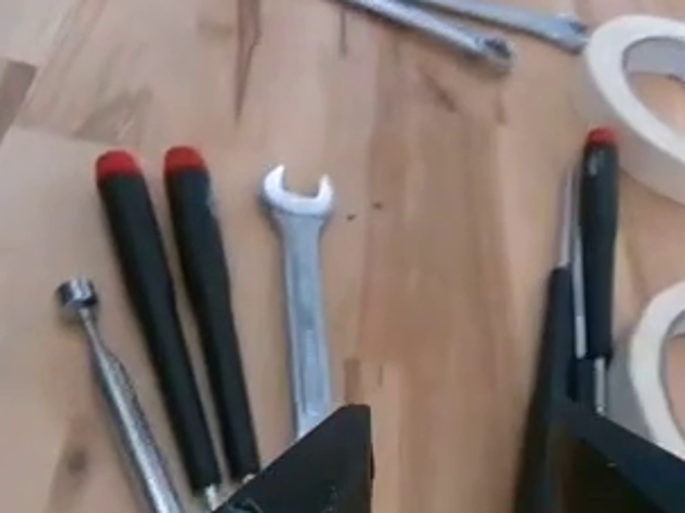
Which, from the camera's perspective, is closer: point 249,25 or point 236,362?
point 236,362

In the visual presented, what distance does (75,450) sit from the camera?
0.186 meters

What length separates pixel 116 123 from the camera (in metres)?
0.260

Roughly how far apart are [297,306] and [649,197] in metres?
0.166

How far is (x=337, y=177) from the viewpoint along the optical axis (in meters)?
0.268

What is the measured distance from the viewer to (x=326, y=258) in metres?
0.243

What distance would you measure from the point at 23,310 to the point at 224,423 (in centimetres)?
6.5

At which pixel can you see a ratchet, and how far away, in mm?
[120,403], 194 mm

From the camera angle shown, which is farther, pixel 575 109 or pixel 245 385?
pixel 575 109

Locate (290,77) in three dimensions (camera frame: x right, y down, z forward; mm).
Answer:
(-20, -70, 296)

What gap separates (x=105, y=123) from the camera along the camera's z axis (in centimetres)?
25.9

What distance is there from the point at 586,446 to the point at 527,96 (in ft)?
0.862

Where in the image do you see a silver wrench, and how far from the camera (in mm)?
[297,308], 223 mm

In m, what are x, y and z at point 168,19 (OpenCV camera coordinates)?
(-0.068, -0.093, 0.301)

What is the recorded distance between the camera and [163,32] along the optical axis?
0.296 meters

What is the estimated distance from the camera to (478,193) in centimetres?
27.9

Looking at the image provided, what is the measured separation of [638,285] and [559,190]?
0.050 metres

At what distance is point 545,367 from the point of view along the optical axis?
22.6cm

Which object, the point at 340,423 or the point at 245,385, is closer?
the point at 340,423
